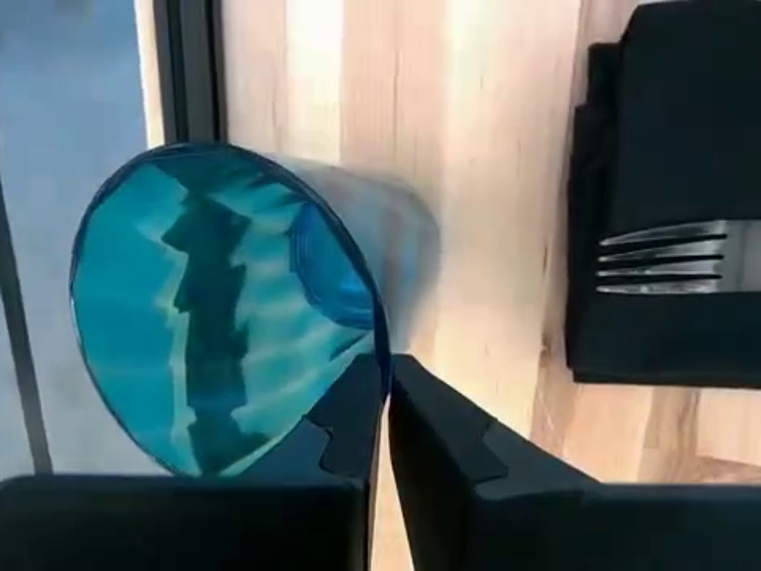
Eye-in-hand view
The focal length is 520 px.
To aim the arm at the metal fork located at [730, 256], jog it 12.5 centimetres right and 0.7 centimetres up.
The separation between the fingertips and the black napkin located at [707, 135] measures 14.4 centimetres.
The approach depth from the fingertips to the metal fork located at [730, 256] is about 7.3 centimetres.
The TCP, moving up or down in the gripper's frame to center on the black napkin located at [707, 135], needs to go 4.6 centimetres up.
